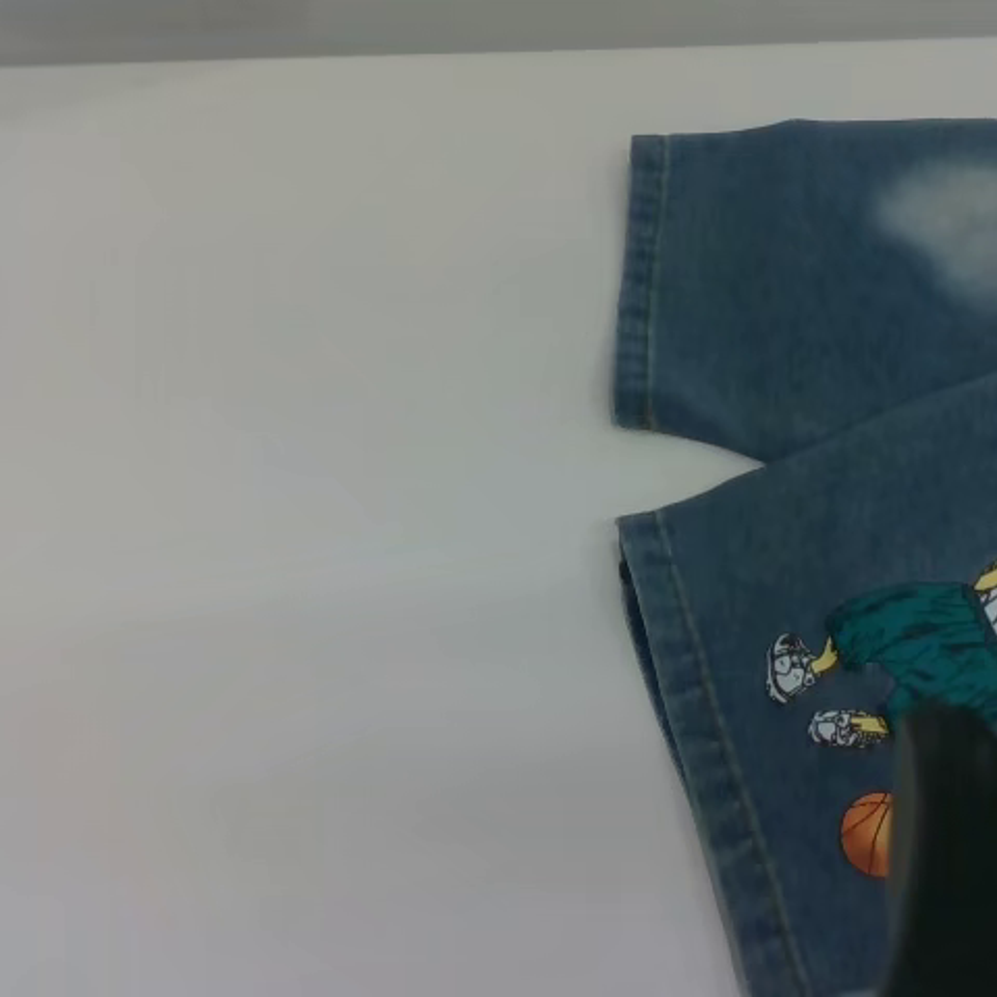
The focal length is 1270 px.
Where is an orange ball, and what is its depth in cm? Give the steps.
Position in the image: (867, 825)
Endpoints: (864, 870), (868, 793)
Apparent size = √((868 - 864)² + (870 - 793)²) = 77 px
Real size ≈ 2.6 cm
Distance from the camera = focal length · real size / apparent size = 1270 · 2.6 / 77 = 42.9 cm
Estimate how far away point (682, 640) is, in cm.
48.5
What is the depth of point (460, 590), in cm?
49.6
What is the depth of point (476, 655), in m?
0.480
